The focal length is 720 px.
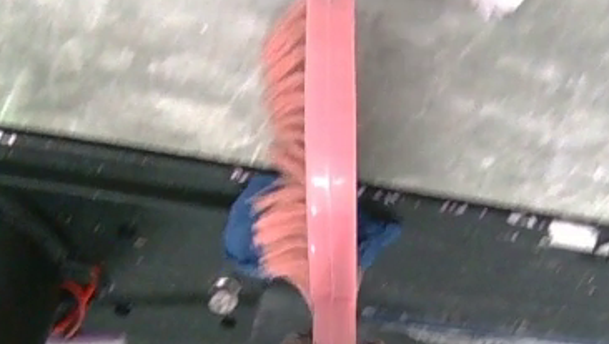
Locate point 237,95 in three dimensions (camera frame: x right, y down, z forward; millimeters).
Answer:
(-21, -24, 236)

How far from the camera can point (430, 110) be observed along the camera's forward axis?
0.781ft

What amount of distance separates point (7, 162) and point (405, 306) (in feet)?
0.509

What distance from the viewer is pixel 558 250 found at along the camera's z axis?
0.895 ft

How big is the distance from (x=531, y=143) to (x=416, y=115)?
0.139ft

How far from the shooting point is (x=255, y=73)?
23.1cm

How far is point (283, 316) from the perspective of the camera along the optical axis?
28.7 centimetres

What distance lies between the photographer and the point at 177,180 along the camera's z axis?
0.254 meters

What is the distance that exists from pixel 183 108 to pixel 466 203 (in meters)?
0.105

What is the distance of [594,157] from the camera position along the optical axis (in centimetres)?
24.8

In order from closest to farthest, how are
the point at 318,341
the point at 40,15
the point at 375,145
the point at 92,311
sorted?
the point at 318,341 < the point at 40,15 < the point at 375,145 < the point at 92,311

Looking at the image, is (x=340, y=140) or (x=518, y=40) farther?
(x=518, y=40)

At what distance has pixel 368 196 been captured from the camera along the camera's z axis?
0.847 ft

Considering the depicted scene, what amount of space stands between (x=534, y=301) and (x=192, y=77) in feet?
0.538

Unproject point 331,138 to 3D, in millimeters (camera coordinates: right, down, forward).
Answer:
(5, -6, 133)

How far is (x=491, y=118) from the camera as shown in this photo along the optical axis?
240 millimetres

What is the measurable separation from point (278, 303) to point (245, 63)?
100 millimetres

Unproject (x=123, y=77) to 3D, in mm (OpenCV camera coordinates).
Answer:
(-55, -28, 233)

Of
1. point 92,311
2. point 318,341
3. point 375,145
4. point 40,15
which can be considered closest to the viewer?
point 318,341

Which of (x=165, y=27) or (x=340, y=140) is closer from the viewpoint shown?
(x=340, y=140)

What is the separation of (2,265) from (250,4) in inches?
4.29

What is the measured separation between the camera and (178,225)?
0.254 metres
